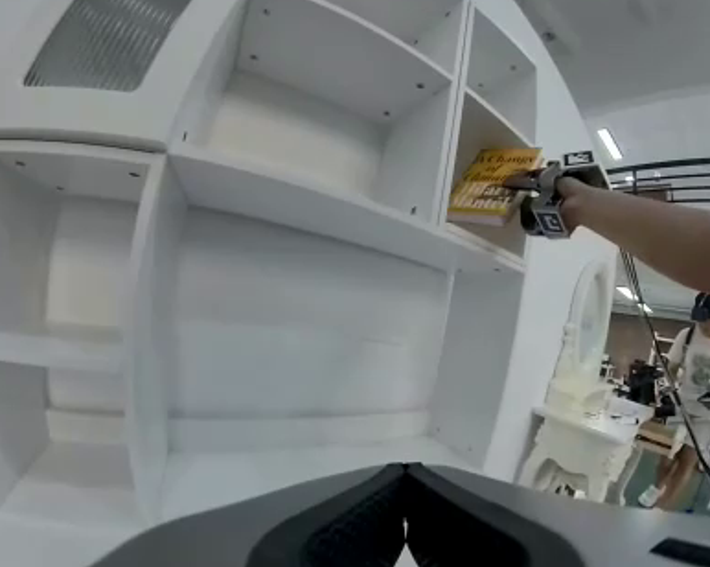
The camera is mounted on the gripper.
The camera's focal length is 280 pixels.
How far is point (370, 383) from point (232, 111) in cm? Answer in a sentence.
Point (370, 383) and point (232, 111) sit about 70.8 cm from each other.
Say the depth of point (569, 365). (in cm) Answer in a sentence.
The estimated depth of point (569, 365) from the camera is 115.7 cm.
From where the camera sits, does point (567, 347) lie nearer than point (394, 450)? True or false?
false
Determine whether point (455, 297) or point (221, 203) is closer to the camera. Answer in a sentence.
Of point (455, 297) and point (221, 203), nearest the camera position is point (221, 203).
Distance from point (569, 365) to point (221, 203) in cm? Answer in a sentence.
Between point (221, 203) and point (569, 365), the distance is 161.6 cm.
